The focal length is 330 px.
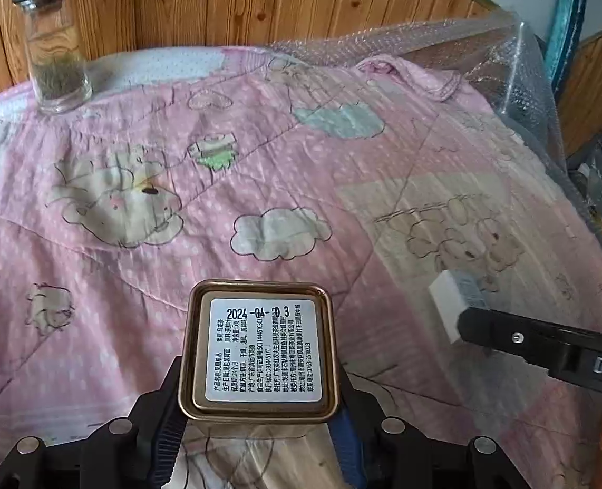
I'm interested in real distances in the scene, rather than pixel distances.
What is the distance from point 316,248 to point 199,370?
13.3 cm

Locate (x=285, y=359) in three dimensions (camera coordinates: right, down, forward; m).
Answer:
(-0.004, 0.034, 0.092)

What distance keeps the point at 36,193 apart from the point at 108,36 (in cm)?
26.2

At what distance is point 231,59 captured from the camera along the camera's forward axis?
37.3 centimetres

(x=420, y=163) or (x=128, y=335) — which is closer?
(x=128, y=335)

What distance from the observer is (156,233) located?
0.19 m

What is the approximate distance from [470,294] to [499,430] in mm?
91

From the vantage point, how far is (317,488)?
11.7 centimetres

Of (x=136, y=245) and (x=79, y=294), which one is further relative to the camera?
(x=136, y=245)

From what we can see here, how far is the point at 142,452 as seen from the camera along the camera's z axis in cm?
6.0

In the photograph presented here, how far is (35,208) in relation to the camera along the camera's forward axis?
179 millimetres

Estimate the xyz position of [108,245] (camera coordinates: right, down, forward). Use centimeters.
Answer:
(-11.8, -0.2, 17.4)

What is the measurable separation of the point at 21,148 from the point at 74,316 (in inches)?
8.69

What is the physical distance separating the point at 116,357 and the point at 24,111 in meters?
0.36

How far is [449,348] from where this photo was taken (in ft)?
0.59

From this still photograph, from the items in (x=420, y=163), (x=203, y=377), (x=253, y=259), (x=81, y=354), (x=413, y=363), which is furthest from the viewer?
(x=420, y=163)

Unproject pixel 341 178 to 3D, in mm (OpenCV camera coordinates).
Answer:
(34, -55, 262)

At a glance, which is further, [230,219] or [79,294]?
[230,219]

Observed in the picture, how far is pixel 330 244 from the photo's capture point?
21.2 cm

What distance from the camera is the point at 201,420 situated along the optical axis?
0.08 metres

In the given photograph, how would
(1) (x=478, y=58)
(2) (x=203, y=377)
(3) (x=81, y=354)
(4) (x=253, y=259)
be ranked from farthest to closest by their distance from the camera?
(1) (x=478, y=58) → (4) (x=253, y=259) → (3) (x=81, y=354) → (2) (x=203, y=377)

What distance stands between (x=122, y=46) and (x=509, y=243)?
0.50m

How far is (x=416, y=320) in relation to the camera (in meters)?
0.19
